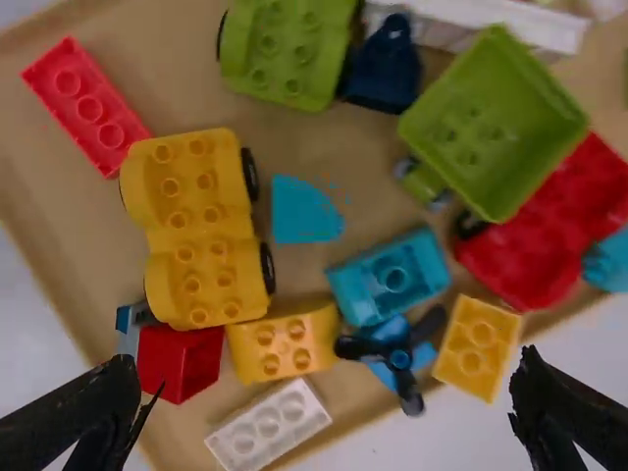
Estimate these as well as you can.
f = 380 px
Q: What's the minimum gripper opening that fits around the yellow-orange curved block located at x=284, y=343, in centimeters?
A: roughly 4.1 centimeters
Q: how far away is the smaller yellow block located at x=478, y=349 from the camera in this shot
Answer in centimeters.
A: roughly 19.8 centimeters
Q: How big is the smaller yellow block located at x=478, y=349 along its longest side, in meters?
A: roughly 0.048 meters
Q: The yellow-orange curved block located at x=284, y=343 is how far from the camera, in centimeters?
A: roughly 20.1 centimeters
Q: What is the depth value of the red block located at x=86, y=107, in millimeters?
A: roughly 195 millimeters
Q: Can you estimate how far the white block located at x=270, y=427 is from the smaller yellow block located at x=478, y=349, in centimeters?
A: roughly 12.1 centimeters
